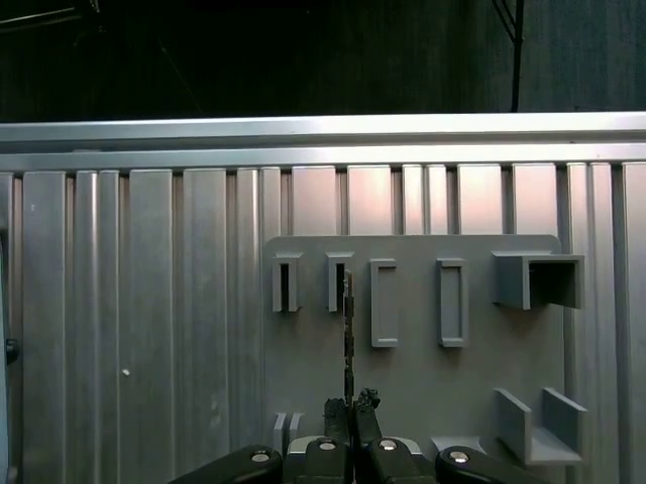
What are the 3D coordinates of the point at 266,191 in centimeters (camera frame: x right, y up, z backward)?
(-3.9, 4.1, -29.0)

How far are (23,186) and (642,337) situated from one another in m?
0.46

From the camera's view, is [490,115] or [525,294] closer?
[525,294]

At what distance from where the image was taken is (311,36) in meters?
1.15

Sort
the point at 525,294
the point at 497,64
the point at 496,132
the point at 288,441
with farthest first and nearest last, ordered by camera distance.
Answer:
the point at 497,64 → the point at 496,132 → the point at 288,441 → the point at 525,294

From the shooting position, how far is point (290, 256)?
0.27 metres

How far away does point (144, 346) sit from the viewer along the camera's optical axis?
28.7 cm

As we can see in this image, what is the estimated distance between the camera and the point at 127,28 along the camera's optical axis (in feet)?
3.84

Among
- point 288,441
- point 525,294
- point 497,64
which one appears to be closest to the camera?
point 525,294

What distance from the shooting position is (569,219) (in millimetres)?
287

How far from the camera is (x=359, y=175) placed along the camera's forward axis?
0.946ft

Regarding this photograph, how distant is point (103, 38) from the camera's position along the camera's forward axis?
1170 mm

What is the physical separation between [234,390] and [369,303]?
0.12 meters

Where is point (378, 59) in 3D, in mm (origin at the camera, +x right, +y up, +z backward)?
(162, 539, -1143)

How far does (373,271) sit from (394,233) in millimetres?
37

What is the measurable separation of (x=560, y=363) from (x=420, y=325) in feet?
0.34

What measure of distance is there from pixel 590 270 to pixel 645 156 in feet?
0.30

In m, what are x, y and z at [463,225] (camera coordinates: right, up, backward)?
(0.102, 0.016, -0.286)

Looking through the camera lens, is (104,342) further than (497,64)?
No

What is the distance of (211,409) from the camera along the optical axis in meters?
0.29

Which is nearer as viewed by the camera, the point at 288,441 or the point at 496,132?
the point at 288,441

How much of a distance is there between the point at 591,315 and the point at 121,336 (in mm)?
338

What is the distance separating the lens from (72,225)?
0.966 feet
